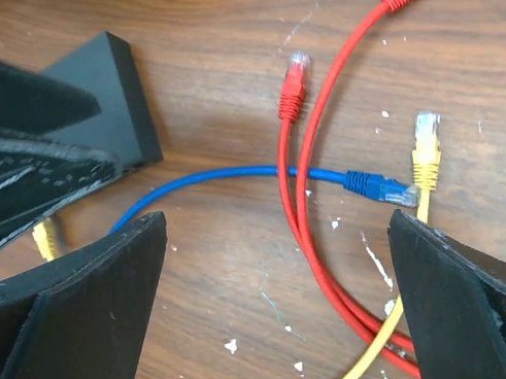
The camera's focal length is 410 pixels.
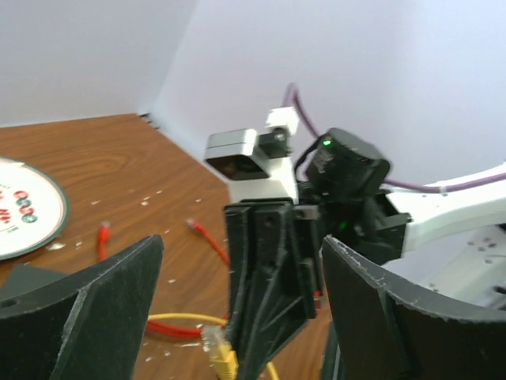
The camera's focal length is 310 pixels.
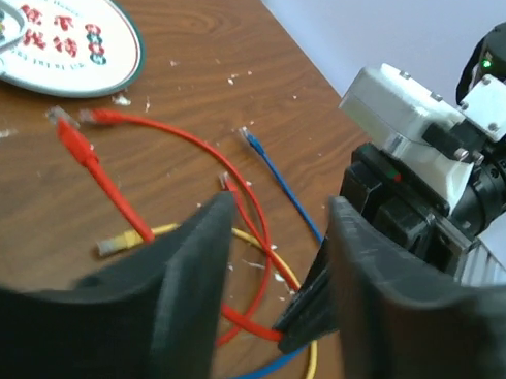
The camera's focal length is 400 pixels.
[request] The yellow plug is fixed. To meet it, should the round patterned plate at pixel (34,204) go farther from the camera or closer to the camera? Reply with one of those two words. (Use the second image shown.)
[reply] Closer.
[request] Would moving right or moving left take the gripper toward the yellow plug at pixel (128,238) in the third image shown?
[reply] Left.
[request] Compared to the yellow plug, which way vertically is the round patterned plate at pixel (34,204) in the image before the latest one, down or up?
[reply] Up.
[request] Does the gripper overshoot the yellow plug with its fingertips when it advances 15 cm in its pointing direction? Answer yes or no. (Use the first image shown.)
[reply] Yes.
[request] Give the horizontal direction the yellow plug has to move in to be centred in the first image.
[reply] Left.
